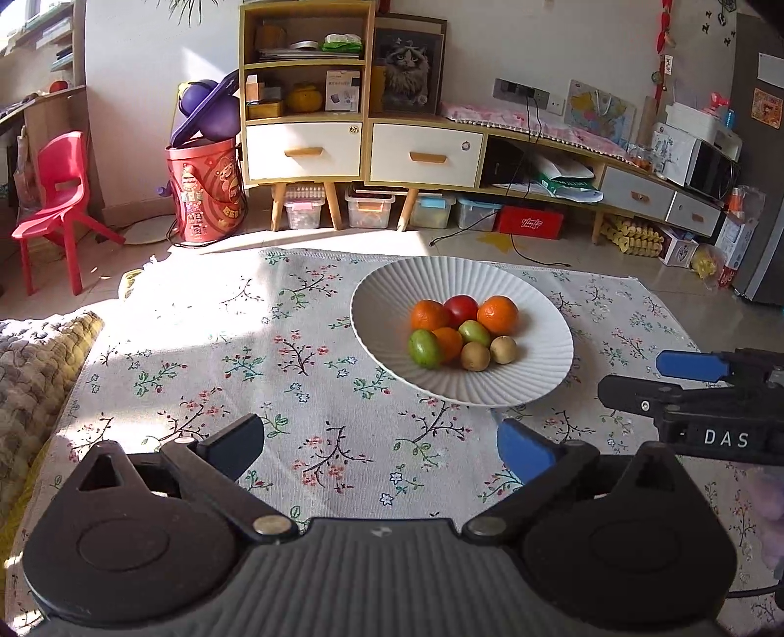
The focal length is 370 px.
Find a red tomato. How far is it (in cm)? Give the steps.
Location: (461, 308)
Endpoints: (449, 314), (478, 306)
Size in pixels = √((478 − 449)² + (314 − 306)²) = 30 px
Real size ≈ 3.0 cm
Depth = focal length × real size ÷ size in pixels = 370 × 3.0 ÷ 30 = 37.0 cm
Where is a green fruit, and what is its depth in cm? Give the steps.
Location: (423, 343)
Endpoints: (425, 330), (425, 367)
Size in pixels = 367 − 330 = 37 px
Real size ≈ 3.1 cm
Depth = focal length × real size ÷ size in pixels = 370 × 3.1 ÷ 37 = 31.0 cm
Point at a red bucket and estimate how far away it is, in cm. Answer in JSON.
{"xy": [202, 169], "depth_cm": 99.7}
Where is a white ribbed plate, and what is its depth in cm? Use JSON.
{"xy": [385, 297], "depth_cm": 35.9}
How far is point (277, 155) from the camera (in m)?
1.019
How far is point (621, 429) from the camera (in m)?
0.286
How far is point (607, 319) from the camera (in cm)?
42.7
